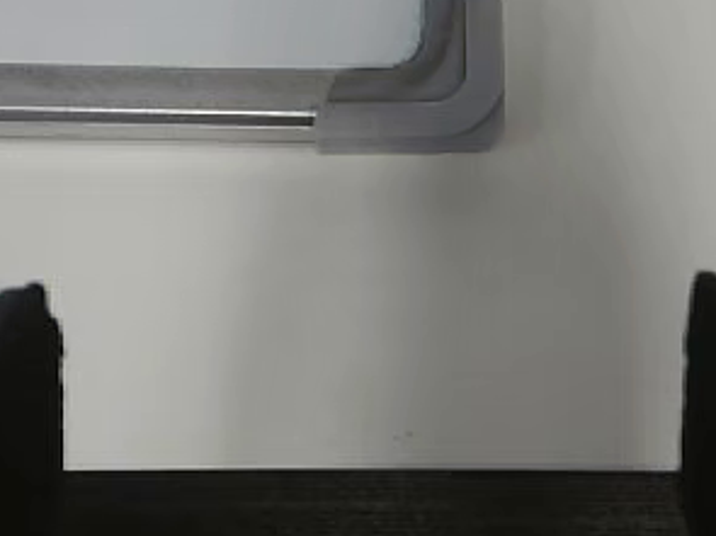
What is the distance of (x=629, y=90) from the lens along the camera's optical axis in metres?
0.30

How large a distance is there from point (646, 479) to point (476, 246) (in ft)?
0.22

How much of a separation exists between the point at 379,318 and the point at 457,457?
0.122 ft

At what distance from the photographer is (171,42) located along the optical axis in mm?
300

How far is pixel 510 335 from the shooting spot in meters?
0.29

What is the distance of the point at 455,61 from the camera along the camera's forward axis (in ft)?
0.95

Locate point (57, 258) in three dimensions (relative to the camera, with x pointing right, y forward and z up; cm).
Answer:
(-7.5, 29.9, 0.3)

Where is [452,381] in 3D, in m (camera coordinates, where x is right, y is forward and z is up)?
(0.023, 0.292, -0.027)

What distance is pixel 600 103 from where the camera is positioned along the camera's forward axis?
30.1cm

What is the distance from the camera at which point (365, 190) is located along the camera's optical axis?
0.30 meters

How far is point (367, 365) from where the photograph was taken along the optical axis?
0.29 meters

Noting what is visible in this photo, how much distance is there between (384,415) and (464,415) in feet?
0.06

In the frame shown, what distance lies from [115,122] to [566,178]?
0.374 feet

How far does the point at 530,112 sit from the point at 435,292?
0.05 meters

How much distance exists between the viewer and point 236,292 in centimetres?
29.7

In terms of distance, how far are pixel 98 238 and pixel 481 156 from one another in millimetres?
98

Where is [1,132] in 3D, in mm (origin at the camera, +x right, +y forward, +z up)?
(-90, 301, 34)

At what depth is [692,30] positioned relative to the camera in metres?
0.30
